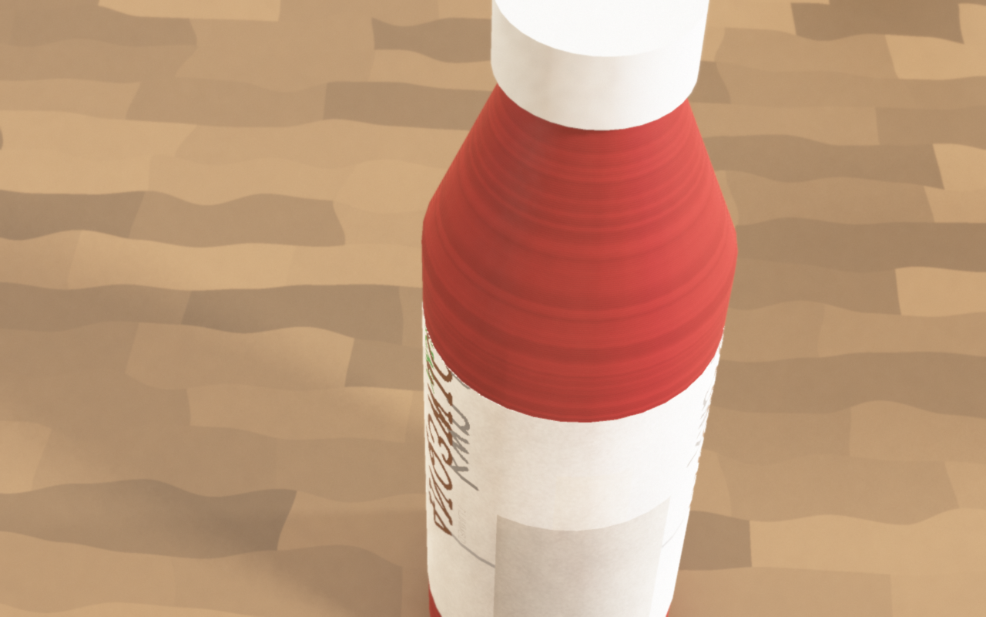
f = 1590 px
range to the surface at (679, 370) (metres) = 0.251
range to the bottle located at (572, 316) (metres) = 0.237
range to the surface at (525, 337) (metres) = 0.241
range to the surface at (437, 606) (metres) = 0.322
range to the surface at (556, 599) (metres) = 0.292
